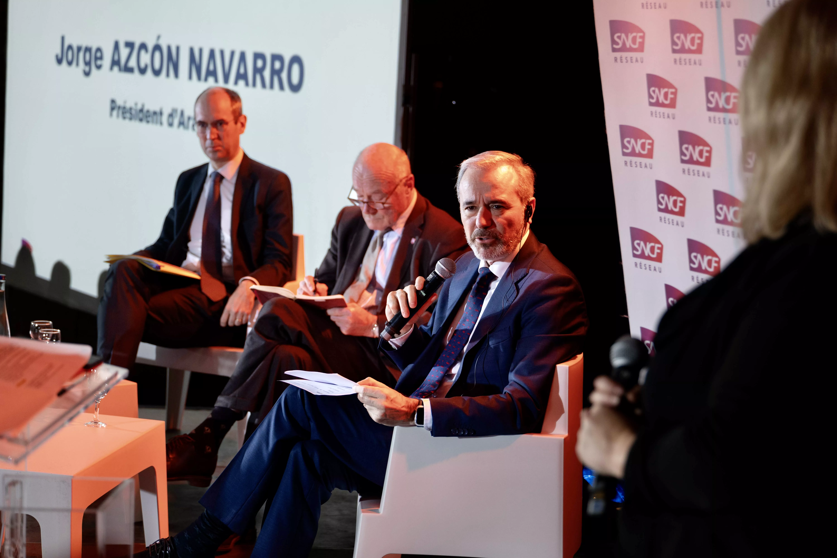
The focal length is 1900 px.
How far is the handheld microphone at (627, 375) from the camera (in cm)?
275.0
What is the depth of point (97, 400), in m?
5.103
